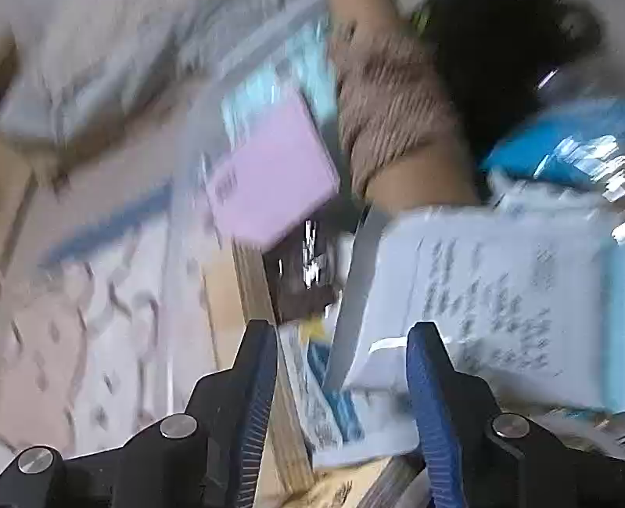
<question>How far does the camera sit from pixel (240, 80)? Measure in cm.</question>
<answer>30.2</answer>
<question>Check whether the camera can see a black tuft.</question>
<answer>Yes.</answer>
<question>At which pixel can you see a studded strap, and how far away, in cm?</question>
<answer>Can't see any studded strap.</answer>
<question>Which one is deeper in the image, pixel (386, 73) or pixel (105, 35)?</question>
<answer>pixel (105, 35)</answer>
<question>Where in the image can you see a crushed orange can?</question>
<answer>No crushed orange can in view.</answer>
